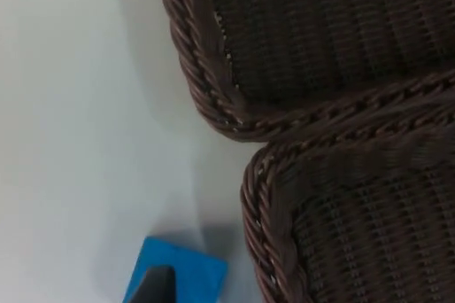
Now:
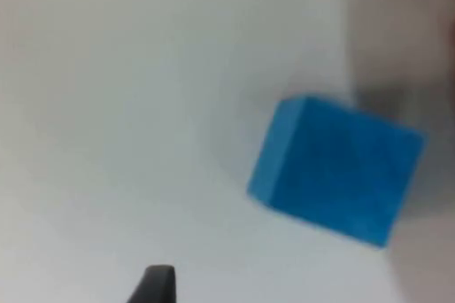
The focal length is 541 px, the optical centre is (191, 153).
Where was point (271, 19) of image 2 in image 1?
[137, 179]
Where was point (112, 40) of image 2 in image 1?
[19, 197]
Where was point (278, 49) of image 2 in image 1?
[143, 200]
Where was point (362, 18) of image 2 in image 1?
[203, 176]
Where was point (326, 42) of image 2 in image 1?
[178, 194]
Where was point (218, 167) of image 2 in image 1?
[97, 291]
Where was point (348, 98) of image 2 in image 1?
[195, 235]
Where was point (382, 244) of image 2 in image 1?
out of view
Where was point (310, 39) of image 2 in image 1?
[166, 192]
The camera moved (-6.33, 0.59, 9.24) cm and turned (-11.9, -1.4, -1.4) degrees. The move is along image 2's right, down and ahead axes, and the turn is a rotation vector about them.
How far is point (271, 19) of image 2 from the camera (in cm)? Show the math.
Match in image 1: (137, 179)
Lens distortion: small
Without the rotation = (137, 179) rotated by (11.9, 1.4, 1.4) degrees = (151, 65)
Parallax in x = 151 − 271 = -120 px
Pixels from centre = 151 − 191 = -40 px
Depth = (focal length × move right − pixels from centre × move ahead) / parallax = (541 × (-6.33) − (-40) × 9.24) / (-120) = (-3424.53 − (-369.6)) / (-120) = -3054.93 / (-120) = 25.5 cm
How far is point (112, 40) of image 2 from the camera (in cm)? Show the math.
Match in image 1: (19, 197)
Lens distortion: small
Without the rotation = (19, 197) rotated by (11.9, 1.4, 1.4) degrees = (33, 80)
Parallax in x = 33 − 112 = -79 px
Pixels from centre = 33 − 191 = -158 px
Depth = (focal length × move right − pixels from centre × move ahead) / parallax = (541 × (-6.33) − (-158) × 9.24) / (-79) = (-3424.53 − (-1459.92)) / (-79) = -1964.61 / (-79) = 24.9 cm
